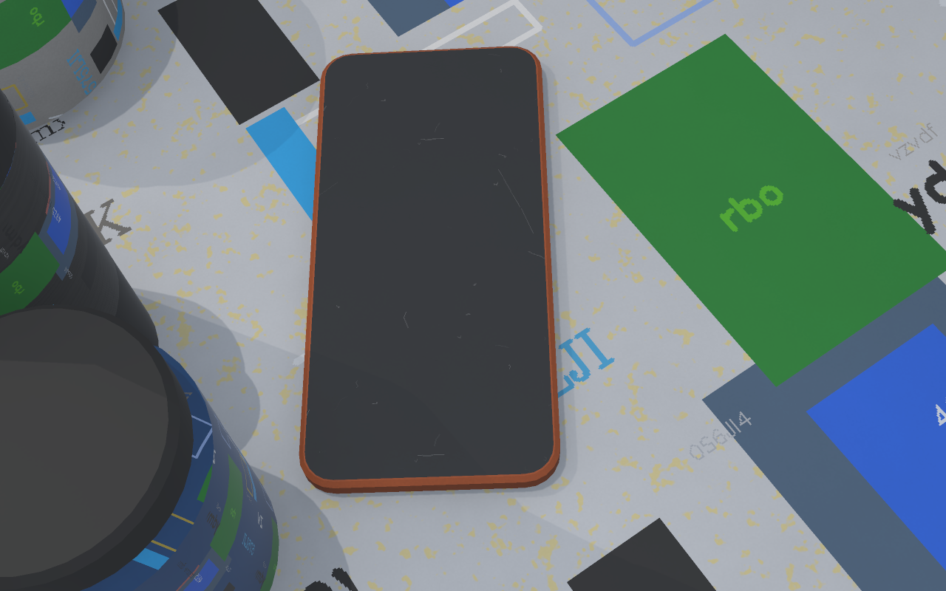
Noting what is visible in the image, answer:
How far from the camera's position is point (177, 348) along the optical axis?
0.381 m

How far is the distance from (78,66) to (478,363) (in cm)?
17.5

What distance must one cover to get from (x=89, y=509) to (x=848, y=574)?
206mm

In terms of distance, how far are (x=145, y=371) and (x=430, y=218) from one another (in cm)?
14.2

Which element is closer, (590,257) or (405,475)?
(405,475)

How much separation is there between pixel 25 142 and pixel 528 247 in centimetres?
15.8

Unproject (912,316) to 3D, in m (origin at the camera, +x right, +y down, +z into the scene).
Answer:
(0.135, 0.006, 0.372)

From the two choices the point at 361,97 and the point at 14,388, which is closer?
the point at 14,388

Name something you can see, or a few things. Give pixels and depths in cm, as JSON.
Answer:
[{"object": "phone", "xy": [430, 276], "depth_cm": 37.9}]

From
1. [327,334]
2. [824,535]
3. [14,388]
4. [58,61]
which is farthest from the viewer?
[58,61]

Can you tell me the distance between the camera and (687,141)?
16.00 inches

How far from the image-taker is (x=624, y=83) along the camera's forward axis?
1.375 feet

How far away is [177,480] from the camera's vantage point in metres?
0.262

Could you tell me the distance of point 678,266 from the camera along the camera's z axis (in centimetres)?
38.5

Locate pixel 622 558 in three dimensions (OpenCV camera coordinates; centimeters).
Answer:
(4.2, 7.5, 34.2)

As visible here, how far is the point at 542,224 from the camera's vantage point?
385mm

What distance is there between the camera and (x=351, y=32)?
0.437 metres

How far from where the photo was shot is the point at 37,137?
0.423 m
